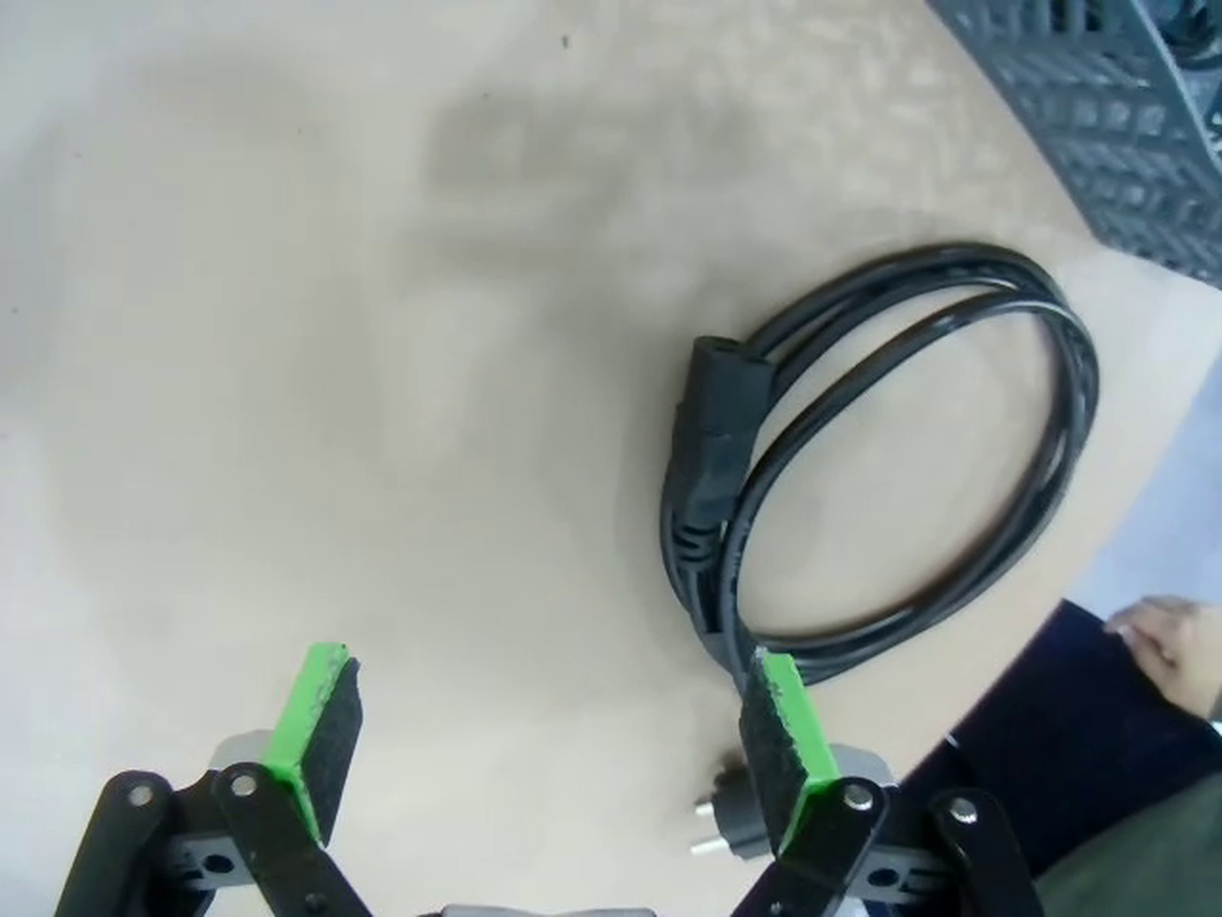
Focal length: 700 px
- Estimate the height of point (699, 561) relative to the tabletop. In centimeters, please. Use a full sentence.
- Measured up from the tabletop, point (699, 561) is at 1.8 cm.
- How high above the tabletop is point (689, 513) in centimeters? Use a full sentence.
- Relative to the tabletop, the height of point (689, 513) is 2.0 cm.
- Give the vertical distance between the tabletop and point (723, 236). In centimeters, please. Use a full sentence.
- Measured up from the tabletop, point (723, 236) is at 0.0 cm.
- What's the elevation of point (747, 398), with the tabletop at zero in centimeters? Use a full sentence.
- Relative to the tabletop, the height of point (747, 398) is 2.6 cm.
